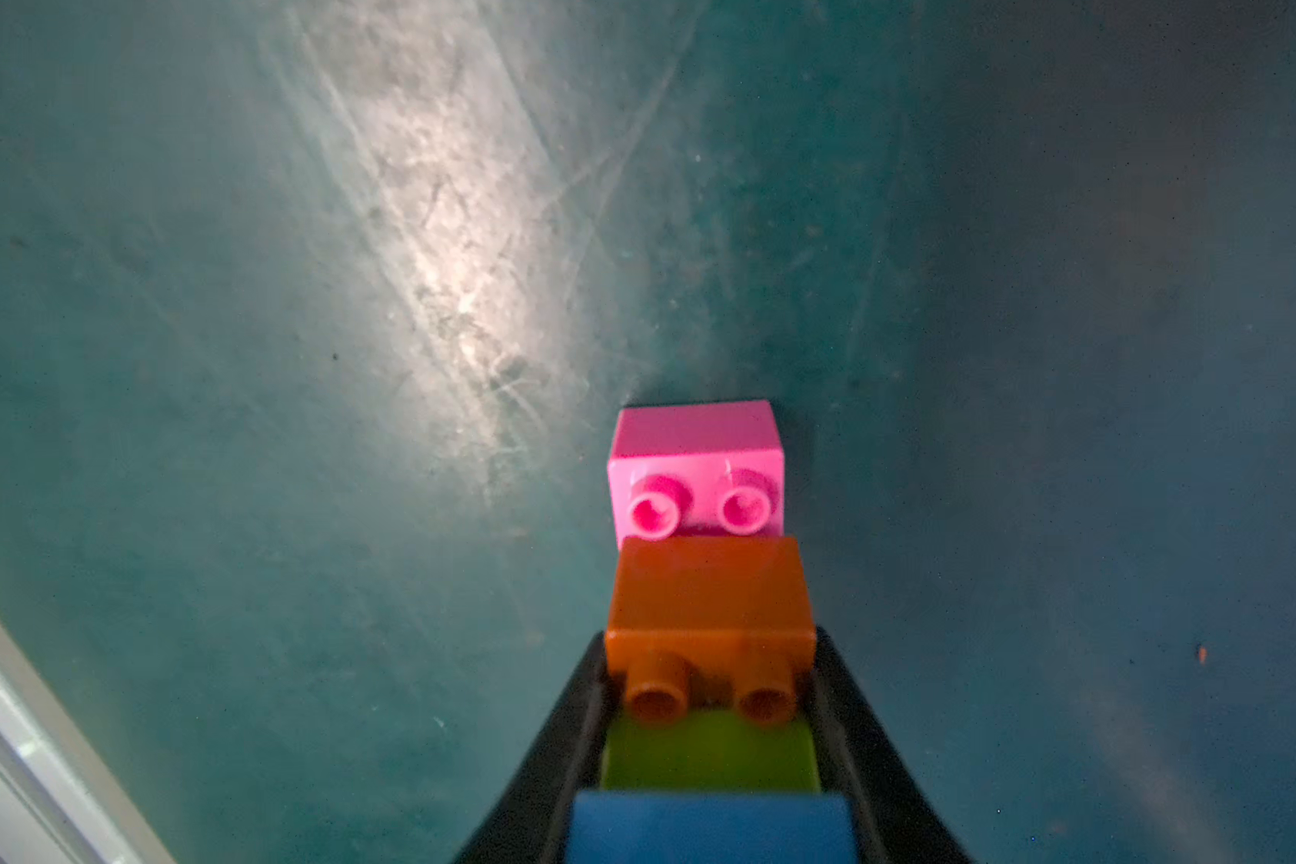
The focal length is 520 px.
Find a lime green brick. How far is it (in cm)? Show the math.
Pixel: (709, 756)
Opposite edges: (605, 749), (815, 751)
Span in pixels = √((815 - 605)² + (751 - 749)²) = 210 px
Real span ≈ 3.0 cm
Distance = focal length × real span / span in pixels = 520 × 3.0 / 210 = 7.4 cm
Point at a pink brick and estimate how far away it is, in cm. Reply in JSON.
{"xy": [697, 453], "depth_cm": 9.1}
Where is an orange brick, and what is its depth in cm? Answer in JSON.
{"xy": [703, 612], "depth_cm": 7.8}
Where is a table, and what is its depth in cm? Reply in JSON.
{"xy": [279, 501], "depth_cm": 11.3}
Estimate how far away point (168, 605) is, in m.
0.12
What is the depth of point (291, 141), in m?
0.09
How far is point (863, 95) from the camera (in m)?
0.09
